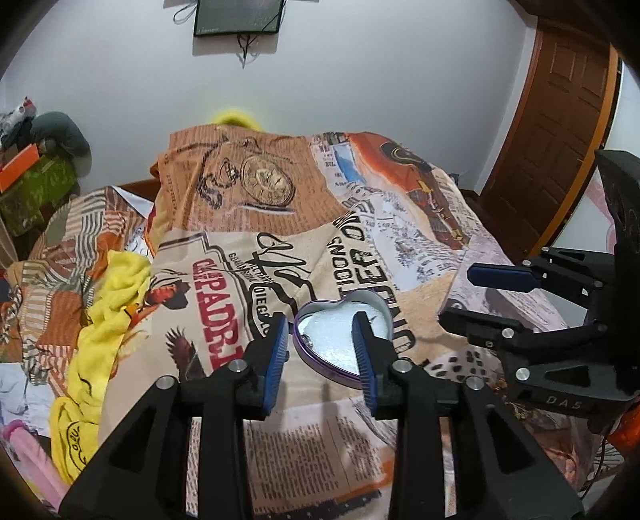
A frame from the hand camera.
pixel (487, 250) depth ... 381mm
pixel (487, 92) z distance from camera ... 1209mm
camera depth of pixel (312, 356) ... 214mm
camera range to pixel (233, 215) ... 415mm
